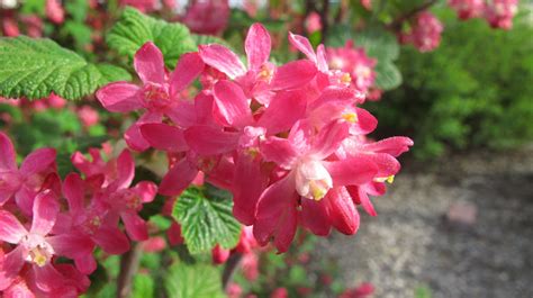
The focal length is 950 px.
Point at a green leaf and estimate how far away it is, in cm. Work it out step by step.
Pixel: (148, 32)
Endpoints: (111, 28), (195, 45)
Apparent span = √((195 - 111)² + (45 - 28)²) = 86 px
True span ≈ 2.1 cm
Depth = focal length × true span / apparent span = 950 × 2.1 / 86 = 23.2 cm
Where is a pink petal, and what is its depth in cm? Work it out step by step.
Pixel: (277, 214)
Endpoints: (278, 250), (285, 177)
Apparent span = √((285 - 278)² + (250 - 177)²) = 73 px
True span ≈ 1.4 cm
Depth = focal length × true span / apparent span = 950 × 1.4 / 73 = 18.2 cm
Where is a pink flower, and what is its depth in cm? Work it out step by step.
Pixel: (151, 91)
Endpoints: (125, 134), (196, 53)
Apparent span = √((196 - 125)² + (134 - 53)²) = 108 px
True span ≈ 2.3 cm
Depth = focal length × true span / apparent span = 950 × 2.3 / 108 = 20.2 cm
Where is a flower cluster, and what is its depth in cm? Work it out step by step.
Pixel: (261, 134)
Endpoints: (104, 87), (391, 179)
Apparent span = √((391 - 104)² + (179 - 87)²) = 301 px
True span ≈ 5.8 cm
Depth = focal length × true span / apparent span = 950 × 5.8 / 301 = 18.3 cm
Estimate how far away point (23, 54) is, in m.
0.213
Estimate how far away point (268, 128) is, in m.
0.182
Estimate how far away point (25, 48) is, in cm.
21.6
